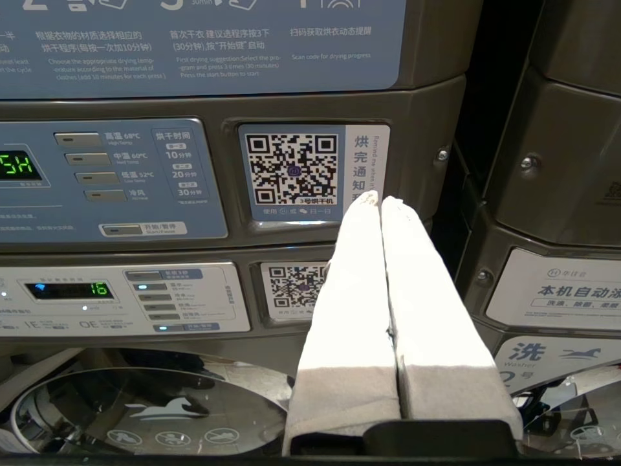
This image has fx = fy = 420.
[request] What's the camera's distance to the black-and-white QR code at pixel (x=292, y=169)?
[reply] approximately 300 mm
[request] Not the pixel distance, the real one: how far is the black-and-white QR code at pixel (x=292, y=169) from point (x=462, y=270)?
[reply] approximately 237 mm
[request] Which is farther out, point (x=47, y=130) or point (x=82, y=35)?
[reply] point (x=47, y=130)
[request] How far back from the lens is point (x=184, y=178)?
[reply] approximately 300 mm
